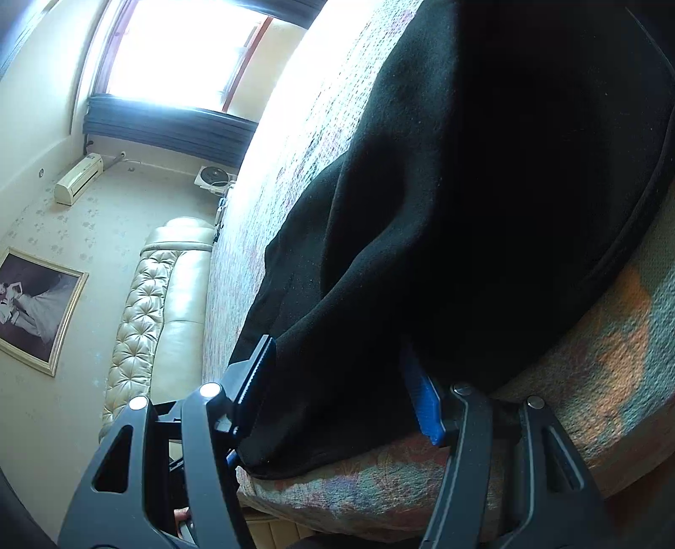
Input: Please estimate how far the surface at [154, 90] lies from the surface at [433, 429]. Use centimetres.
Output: 381.0 centimetres.
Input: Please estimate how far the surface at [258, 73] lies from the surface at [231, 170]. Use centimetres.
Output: 127.7 centimetres.
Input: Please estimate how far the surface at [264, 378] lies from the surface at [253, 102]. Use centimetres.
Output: 335.2 centimetres.
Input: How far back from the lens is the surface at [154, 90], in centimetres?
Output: 197.3 centimetres.
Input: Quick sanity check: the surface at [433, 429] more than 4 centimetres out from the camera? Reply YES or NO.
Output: YES.
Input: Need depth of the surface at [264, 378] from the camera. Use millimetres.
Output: 94 millimetres.
